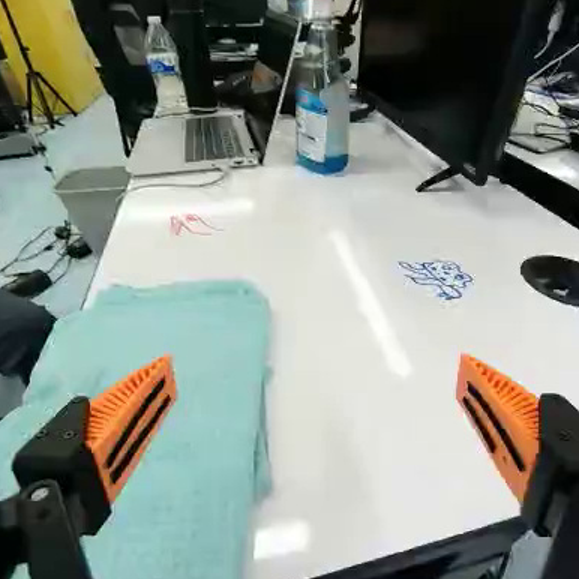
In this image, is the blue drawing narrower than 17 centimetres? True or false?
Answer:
True.
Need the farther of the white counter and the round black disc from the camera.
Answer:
The round black disc.
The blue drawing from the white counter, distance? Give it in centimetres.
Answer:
21.0 centimetres.
